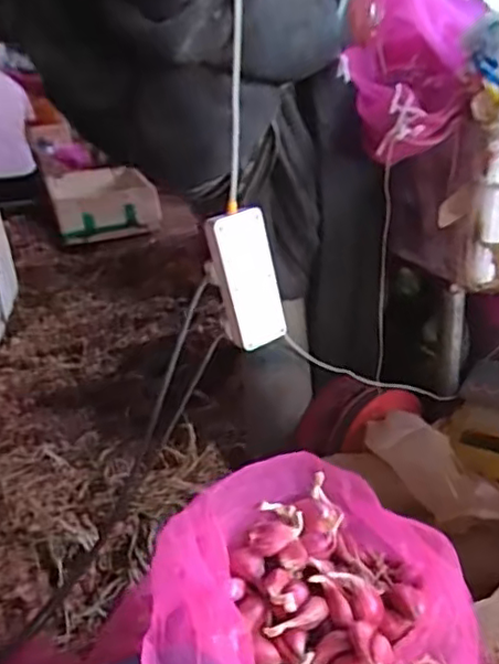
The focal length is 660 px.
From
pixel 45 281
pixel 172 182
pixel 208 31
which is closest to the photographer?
pixel 208 31

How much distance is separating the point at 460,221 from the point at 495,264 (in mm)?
92

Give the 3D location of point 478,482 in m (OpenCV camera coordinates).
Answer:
(0.372, 0.245, 1.028)

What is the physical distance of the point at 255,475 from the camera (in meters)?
0.695

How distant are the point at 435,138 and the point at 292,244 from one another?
310mm

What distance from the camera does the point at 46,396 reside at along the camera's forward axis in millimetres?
1934

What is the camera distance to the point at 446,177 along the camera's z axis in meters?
1.079

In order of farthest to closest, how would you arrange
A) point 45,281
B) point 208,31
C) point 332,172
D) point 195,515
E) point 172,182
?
point 45,281, point 332,172, point 172,182, point 208,31, point 195,515

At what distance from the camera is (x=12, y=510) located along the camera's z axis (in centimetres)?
128.0

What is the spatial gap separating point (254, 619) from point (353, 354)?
1172 millimetres

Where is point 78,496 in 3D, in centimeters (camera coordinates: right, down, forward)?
(-33.3, 32.7, 132.3)

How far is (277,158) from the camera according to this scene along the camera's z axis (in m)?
1.070

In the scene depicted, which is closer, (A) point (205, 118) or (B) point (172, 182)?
(A) point (205, 118)

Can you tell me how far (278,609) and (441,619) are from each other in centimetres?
15.3

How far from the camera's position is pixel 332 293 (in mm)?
1571

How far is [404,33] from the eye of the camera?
1.242 metres

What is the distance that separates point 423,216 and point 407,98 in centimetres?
23.6

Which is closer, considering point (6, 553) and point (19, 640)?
point (19, 640)

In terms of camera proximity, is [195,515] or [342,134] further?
[342,134]

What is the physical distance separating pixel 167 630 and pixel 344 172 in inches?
36.64

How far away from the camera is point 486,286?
1.084m

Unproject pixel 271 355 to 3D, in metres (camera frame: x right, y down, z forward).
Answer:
(0.043, 0.048, 1.284)

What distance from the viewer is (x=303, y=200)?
115.5cm
